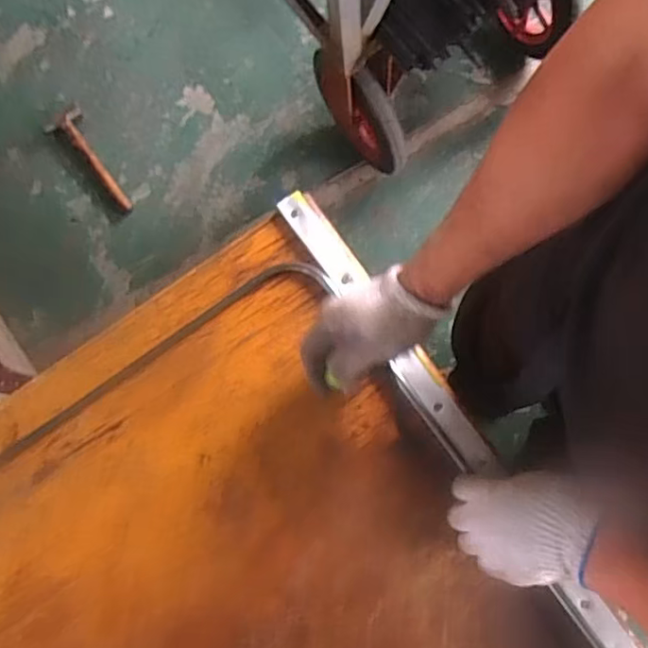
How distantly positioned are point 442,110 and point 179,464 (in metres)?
1.236

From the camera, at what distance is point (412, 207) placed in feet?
4.817

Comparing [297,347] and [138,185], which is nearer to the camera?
[297,347]

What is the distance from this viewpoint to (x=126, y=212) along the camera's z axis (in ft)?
5.097

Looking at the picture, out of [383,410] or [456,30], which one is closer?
[383,410]

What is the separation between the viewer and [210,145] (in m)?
1.592

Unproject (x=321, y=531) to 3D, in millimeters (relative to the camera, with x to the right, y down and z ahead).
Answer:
(-2, 220, 611)

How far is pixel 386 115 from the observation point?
1.260m

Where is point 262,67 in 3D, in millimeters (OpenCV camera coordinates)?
(-156, -666, 1606)

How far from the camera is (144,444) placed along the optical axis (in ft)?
2.093

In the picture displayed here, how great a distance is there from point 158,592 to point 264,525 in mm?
127

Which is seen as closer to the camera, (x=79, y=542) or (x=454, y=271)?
(x=454, y=271)

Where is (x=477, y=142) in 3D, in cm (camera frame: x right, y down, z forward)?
(39.4, -46.1, 150.6)

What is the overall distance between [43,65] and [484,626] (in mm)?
1740

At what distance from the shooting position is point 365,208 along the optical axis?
147.5 cm

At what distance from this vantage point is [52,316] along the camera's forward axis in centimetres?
150.5

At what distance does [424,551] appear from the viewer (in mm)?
595

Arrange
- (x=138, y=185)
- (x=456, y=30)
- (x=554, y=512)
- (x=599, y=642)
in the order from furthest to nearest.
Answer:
(x=138, y=185) → (x=456, y=30) → (x=599, y=642) → (x=554, y=512)

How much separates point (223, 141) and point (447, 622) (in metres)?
1.331

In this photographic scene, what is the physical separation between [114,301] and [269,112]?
0.635 metres

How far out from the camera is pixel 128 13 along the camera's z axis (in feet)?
5.461

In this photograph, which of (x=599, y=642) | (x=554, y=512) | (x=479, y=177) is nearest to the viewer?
(x=479, y=177)

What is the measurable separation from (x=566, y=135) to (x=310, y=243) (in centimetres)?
32.1
